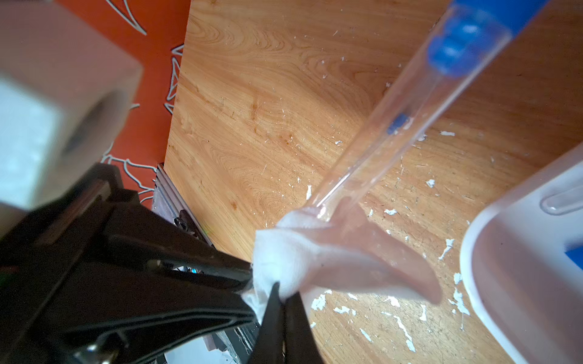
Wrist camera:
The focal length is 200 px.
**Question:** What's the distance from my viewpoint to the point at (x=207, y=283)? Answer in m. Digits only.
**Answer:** 0.11

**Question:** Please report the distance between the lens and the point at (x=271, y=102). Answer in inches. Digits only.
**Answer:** 13

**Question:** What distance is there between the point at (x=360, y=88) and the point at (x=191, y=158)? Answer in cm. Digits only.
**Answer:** 42

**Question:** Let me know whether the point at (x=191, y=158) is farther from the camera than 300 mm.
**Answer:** yes

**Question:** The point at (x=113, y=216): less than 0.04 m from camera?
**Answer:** no

